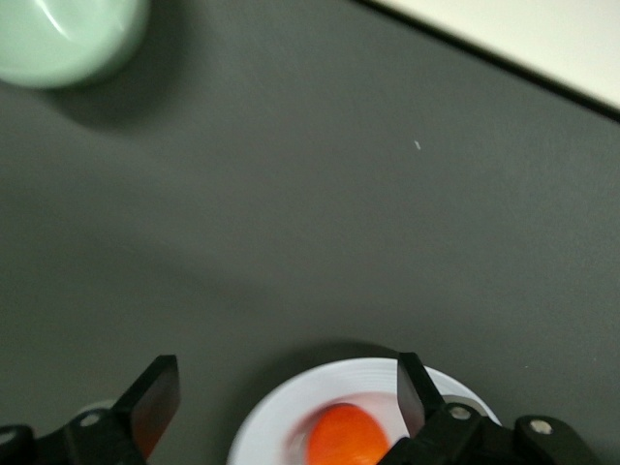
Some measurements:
[request] In the wrist-mounted camera's picture, how far above or below the tool's aim does the plate located at (269, 438) appear, in centimeters? Number only. Positive means up.
[reply] -10.7
[request] Needed: the hand-frame displacement taking the fingertips to the orange. Give it in centimeters. Number only. Use signs: + is left and up and forward.
[reply] (-3.4, -8.7, +9.2)
[request] How far does the arm still need to advance before the fingertips are even with the plate located at (269, 438), in centimeters? Number only.
[reply] 12.0
[request] What left-right shift would put the TCP in line with the plate located at (269, 438), in centimeters? Number only. Use signs: + is left.
[reply] +2.4
